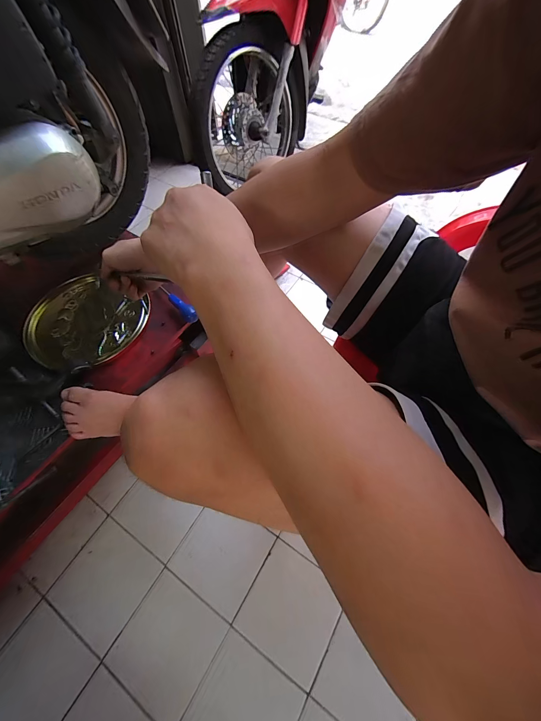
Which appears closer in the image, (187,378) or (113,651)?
(187,378)

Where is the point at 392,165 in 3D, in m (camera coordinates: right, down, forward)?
(0.109, -0.174, 0.248)

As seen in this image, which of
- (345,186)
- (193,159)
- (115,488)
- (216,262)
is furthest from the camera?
(193,159)

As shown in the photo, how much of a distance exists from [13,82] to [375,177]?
1.546ft

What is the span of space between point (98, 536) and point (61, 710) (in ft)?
1.014

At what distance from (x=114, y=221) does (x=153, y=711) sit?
106.7cm

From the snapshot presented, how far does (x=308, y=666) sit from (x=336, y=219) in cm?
87.1

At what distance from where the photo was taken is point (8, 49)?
0.332m

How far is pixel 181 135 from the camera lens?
1338 millimetres

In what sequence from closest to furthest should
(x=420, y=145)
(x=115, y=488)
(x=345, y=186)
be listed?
(x=420, y=145) → (x=345, y=186) → (x=115, y=488)

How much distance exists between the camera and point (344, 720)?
56.1 centimetres

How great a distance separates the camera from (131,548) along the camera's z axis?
70.5 cm

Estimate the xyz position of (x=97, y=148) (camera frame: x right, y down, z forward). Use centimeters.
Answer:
(-32.2, -39.4, 51.4)

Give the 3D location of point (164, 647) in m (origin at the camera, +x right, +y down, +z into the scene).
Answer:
(-0.234, 0.635, 0.613)

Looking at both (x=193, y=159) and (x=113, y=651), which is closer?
(x=113, y=651)

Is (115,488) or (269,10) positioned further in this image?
(269,10)

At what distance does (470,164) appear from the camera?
0.732ft

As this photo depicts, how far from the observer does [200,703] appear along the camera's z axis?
1.877 ft

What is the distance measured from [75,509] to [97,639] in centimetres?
29.0

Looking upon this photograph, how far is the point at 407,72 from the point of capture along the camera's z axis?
21.1cm

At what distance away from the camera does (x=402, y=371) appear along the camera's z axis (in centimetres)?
36.6

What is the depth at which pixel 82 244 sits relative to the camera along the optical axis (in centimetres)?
63.3

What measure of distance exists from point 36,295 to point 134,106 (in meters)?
0.474
